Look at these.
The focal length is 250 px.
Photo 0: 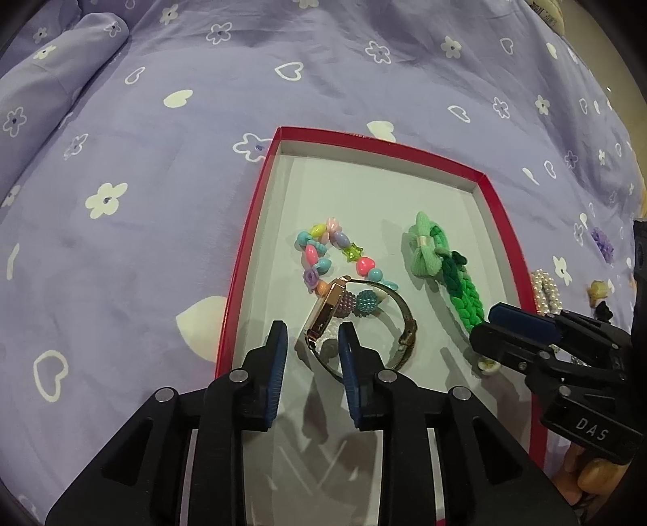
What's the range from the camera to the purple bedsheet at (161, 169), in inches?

6.8

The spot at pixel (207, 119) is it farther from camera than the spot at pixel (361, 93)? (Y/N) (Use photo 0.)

N.

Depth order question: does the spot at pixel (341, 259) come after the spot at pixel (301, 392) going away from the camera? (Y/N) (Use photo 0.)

Y.

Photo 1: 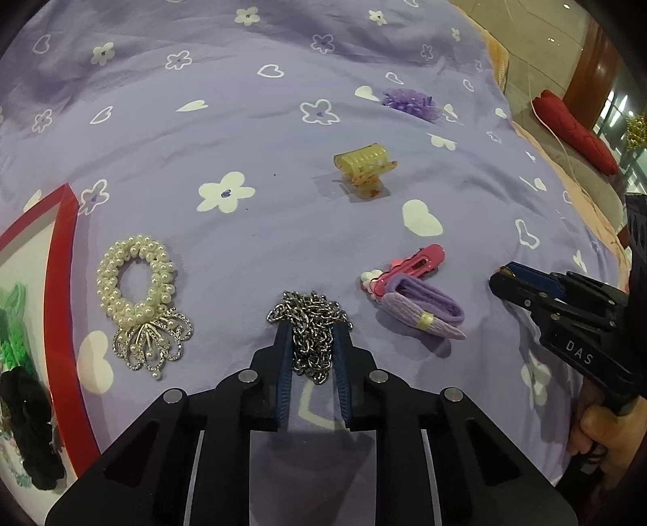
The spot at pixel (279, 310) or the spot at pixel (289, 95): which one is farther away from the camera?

spot at pixel (289, 95)

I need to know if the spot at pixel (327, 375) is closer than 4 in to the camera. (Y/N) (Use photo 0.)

N.

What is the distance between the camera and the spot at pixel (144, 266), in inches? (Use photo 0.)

5.4

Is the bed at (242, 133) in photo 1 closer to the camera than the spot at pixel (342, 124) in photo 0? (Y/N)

Y.

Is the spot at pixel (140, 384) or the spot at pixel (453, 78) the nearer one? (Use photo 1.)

spot at pixel (140, 384)

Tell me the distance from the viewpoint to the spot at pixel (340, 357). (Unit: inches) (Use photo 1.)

3.8

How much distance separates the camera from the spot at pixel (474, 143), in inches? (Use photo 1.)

10.4

